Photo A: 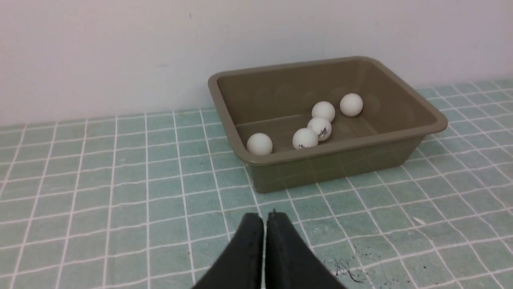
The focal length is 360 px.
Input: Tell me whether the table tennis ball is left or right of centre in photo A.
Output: right
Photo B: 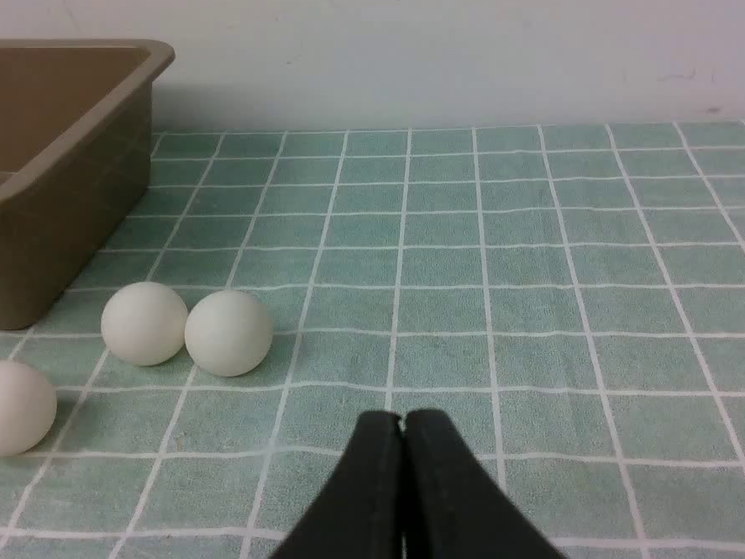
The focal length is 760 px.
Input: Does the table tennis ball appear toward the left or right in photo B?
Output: left
